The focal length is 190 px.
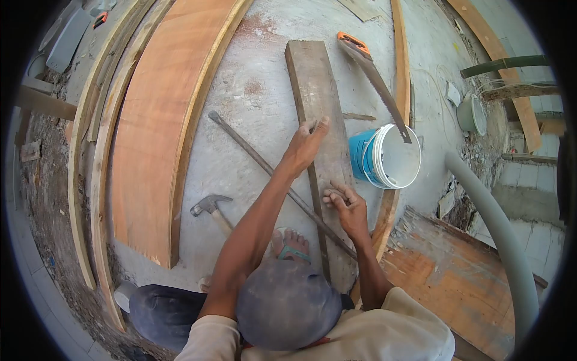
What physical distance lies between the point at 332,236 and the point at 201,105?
0.534 meters

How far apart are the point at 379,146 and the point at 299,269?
13.59 inches

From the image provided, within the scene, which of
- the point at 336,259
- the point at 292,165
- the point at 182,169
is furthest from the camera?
the point at 336,259

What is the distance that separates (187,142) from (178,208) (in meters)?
0.197

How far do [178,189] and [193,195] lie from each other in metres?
0.058

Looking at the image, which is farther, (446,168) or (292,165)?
(446,168)

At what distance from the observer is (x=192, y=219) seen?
1.677ft

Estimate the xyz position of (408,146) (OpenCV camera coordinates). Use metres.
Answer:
(0.368, -0.101, 0.484)

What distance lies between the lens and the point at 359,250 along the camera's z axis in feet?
1.280

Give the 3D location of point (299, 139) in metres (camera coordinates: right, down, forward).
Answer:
(0.020, -0.078, 0.358)

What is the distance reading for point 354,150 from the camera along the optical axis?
0.521m

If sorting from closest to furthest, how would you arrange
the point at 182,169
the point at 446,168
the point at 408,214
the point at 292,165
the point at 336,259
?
the point at 292,165 → the point at 182,169 → the point at 336,259 → the point at 408,214 → the point at 446,168

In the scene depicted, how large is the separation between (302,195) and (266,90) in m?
0.344

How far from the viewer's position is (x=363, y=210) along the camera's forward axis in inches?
15.74

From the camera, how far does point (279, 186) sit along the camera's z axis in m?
0.327

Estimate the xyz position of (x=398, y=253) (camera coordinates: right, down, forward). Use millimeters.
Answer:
(424, 289, 588)

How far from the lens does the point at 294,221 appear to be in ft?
1.883

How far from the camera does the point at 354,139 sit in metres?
0.523

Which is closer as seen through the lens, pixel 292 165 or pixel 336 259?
pixel 292 165

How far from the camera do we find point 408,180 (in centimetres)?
45.6

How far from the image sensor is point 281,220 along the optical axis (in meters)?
0.575

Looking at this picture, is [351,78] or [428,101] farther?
[428,101]

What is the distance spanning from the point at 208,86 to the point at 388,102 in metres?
0.520
